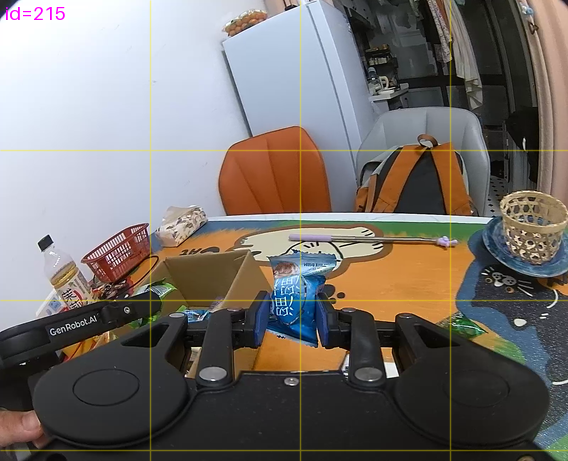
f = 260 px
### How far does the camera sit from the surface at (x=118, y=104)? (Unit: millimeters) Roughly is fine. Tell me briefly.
Roughly 722 mm from the viewpoint.

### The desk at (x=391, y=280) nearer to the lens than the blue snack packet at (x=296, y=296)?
no

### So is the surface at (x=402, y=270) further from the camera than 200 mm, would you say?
yes

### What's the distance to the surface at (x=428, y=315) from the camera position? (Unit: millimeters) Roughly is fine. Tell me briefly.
Estimated at 281 mm.

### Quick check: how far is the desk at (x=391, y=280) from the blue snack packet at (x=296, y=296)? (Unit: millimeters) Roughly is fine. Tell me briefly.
Roughly 267 mm.

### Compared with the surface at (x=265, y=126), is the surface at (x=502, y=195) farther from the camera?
yes

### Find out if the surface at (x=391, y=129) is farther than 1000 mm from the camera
no

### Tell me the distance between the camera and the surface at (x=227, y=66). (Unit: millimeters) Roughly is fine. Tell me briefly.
Roughly 1127 mm from the viewpoint.

